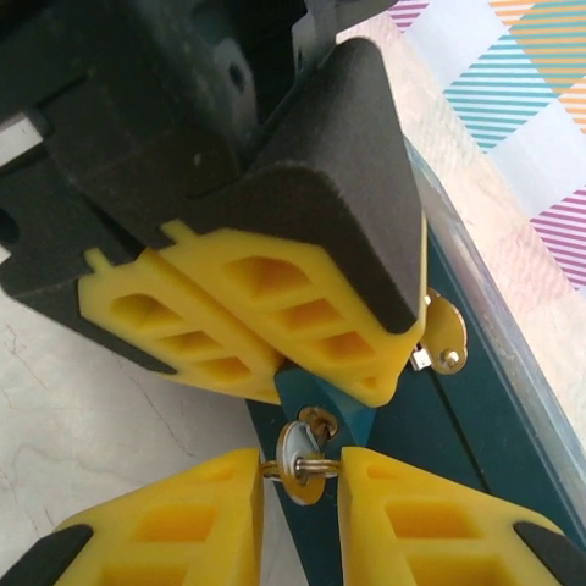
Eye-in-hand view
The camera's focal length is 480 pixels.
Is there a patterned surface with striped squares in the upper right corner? Yes, there is a surface with colourful striped squares in that corner.
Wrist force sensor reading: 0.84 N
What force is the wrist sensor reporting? The wrist sensor is reporting 0.84 N.
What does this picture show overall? Two black and yellow robot grippers meet around small metal and teal parts above a dark teal object with brass-coloured fittings, on a light marbled surface.
What distance is the spot located at (x=327, y=399) from the camera at in inches? 3.7
Does the spot located at (x=442, y=336) lie left or right of the jaws? right
Lateral offset, tool tip to the spot located at (x=327, y=399) in inches? Use signs: + is left. -0.2
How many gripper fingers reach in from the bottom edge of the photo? Two fingers
find the forward offset of the spot located at (x=442, y=336) from the fingertips along the approach axis
In inches, please. 1.4
